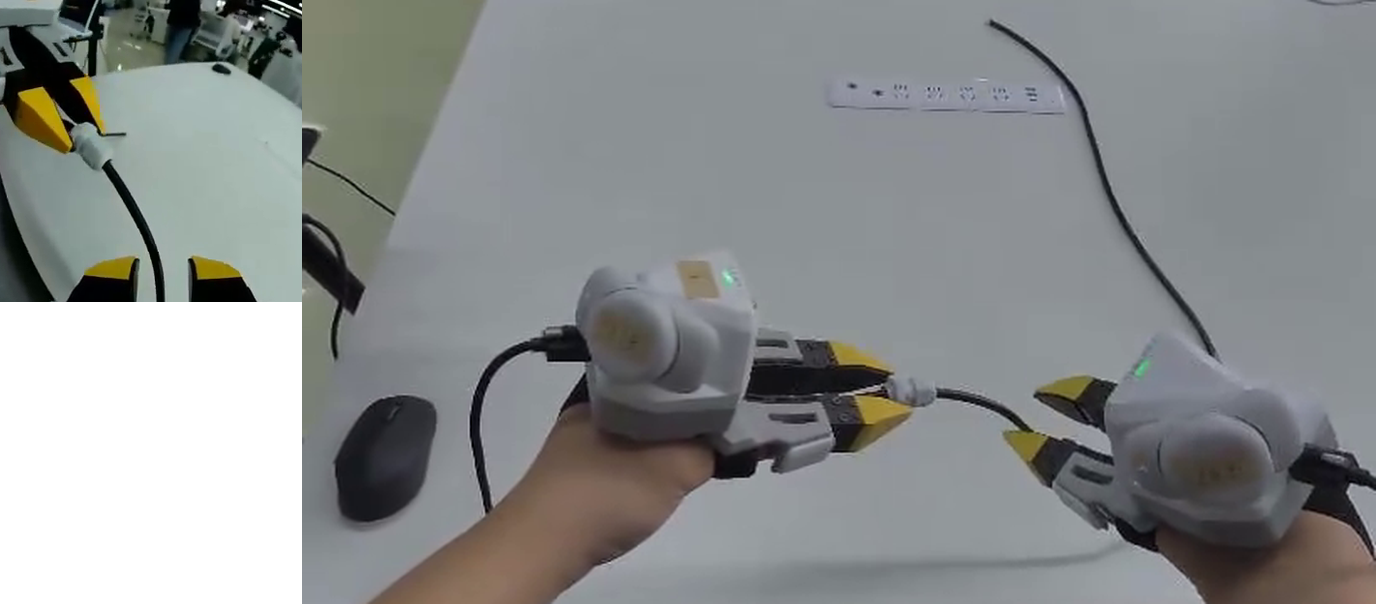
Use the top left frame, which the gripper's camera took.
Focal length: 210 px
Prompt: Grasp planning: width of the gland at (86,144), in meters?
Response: That'd be about 0.017 meters.

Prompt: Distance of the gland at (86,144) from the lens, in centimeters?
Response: The gland at (86,144) sits about 11.8 centimeters away.

